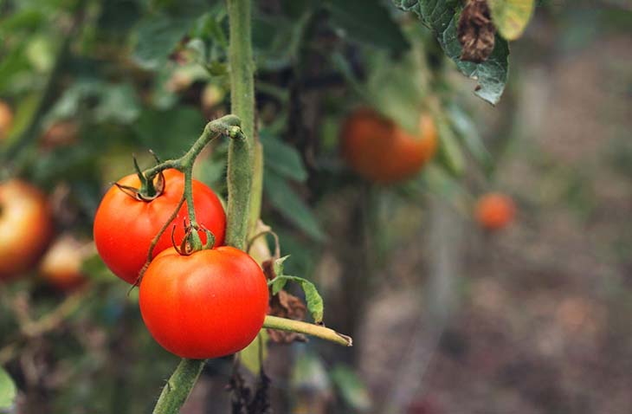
the green stem at (306, 329) ↔ the pair of tomatoes at (177, 279) distance: 74 mm
the pair of tomatoes actual length: 99 mm
longest extent of the partially visible tomato at (146, 222): 64 mm
the pair of tomatoes camera range: 514 mm
the green stem at (306, 329) span: 46 mm
